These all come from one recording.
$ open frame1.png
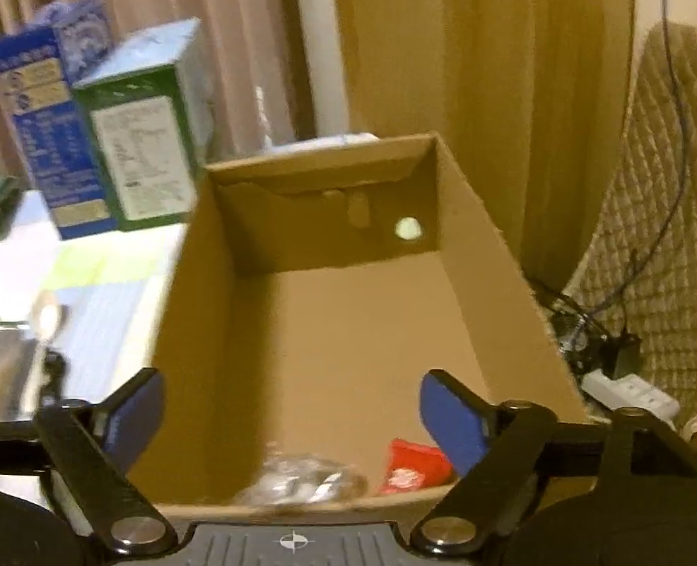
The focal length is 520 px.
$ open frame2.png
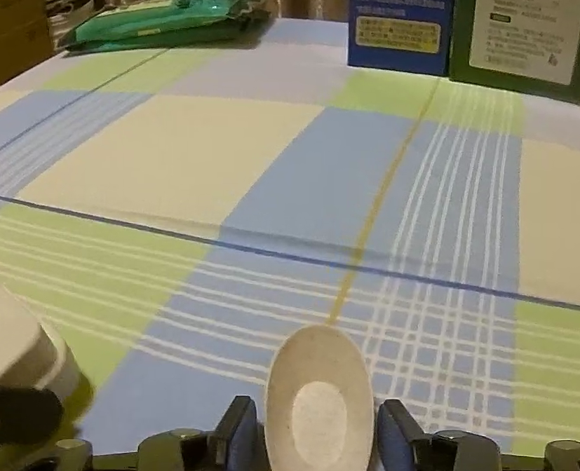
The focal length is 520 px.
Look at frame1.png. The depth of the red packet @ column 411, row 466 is 33 cm.
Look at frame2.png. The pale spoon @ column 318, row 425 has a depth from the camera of 14 cm.
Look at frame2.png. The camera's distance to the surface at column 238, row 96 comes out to 41 cm.
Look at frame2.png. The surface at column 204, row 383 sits 18 cm from the camera.
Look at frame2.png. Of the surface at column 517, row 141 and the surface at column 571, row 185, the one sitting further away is the surface at column 517, row 141.
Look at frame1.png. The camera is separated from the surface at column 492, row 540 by 6 cm.
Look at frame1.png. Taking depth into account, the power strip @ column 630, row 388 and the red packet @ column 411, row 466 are 54 cm apart.
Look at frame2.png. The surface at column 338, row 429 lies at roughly 14 cm from the camera.
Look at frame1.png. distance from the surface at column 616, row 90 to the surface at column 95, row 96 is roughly 81 cm
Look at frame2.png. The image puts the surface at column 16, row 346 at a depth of 15 cm.
